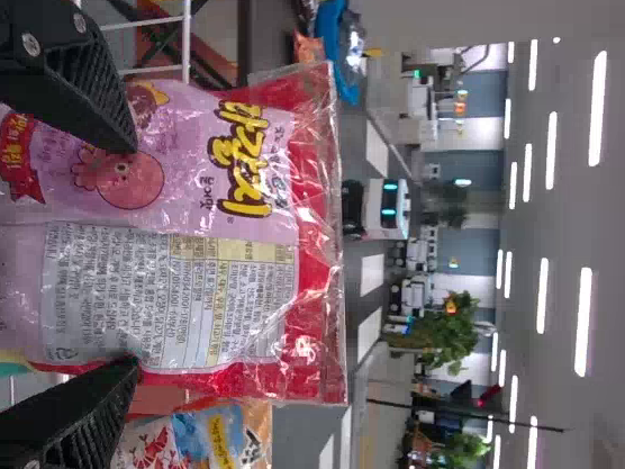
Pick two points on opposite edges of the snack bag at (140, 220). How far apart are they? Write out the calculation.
True size ≈ 12.8 cm
Edges: (137, 84), (145, 383)
Apparent size = √((145 − 137)² + (383 − 84)²) = 299 px
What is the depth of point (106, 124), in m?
0.139
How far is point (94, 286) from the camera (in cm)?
16.1
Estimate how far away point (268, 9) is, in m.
1.019
